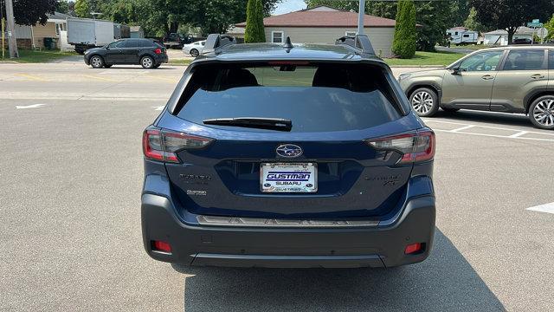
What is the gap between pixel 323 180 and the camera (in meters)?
3.10

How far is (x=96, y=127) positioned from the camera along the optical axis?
10375mm

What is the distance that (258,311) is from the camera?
3445mm

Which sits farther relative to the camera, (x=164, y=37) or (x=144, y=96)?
(x=164, y=37)

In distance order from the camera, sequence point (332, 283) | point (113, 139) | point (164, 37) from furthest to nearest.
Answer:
point (164, 37) > point (113, 139) > point (332, 283)

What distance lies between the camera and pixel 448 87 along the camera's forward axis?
1206 centimetres

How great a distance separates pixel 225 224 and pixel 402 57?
40973 mm

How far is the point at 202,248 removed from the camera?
3.11 m

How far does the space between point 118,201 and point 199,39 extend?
58.8 metres

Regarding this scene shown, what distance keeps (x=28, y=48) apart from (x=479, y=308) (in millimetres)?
56538

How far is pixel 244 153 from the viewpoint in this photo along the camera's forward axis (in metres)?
3.05

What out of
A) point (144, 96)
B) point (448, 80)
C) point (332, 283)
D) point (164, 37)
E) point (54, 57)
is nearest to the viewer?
point (332, 283)

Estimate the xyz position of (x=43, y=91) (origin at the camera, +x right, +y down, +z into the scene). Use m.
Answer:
(-7.84, -2.17, 16.70)

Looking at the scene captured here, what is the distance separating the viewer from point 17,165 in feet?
24.0

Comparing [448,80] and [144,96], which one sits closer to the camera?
[448,80]

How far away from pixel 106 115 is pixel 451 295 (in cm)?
1008

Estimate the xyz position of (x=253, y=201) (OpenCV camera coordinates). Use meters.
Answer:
(-0.15, 0.28, 3.10)

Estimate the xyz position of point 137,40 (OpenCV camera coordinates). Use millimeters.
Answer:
(-8041, -6647, 28594)

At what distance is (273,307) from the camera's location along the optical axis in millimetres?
3508

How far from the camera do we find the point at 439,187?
6.50 m

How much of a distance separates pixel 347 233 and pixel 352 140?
1.87 ft

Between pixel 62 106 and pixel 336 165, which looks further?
pixel 62 106

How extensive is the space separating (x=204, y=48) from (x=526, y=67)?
936 centimetres
